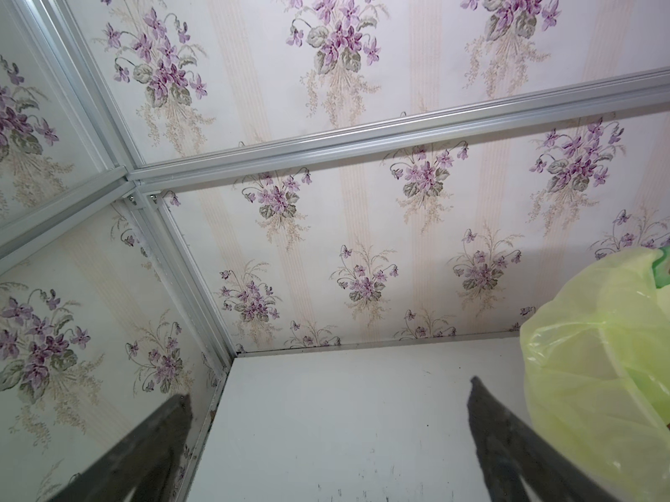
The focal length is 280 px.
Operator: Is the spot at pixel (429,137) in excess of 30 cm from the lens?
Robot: yep
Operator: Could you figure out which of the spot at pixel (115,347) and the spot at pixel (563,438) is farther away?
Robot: spot at pixel (115,347)
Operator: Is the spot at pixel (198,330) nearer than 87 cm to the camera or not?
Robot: yep
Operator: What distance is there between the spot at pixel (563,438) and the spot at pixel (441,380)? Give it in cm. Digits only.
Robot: 33.5
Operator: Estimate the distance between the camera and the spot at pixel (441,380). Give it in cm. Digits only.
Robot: 48.8
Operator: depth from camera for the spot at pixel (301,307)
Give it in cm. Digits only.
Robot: 53.7
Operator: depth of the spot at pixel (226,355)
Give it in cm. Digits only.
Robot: 58.8
